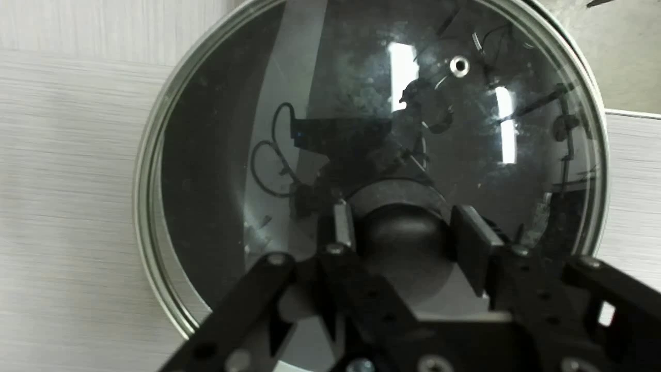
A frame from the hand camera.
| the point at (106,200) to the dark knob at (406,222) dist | 0.285 metres. |
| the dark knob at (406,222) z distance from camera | 0.157 metres. |
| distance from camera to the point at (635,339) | 0.102 metres. |
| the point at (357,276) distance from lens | 0.107 metres. |
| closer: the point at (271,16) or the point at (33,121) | The point at (271,16). |
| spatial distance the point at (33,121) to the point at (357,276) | 0.331 metres. |
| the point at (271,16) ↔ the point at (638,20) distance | 1.325 metres. |
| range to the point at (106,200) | 0.330 metres. |
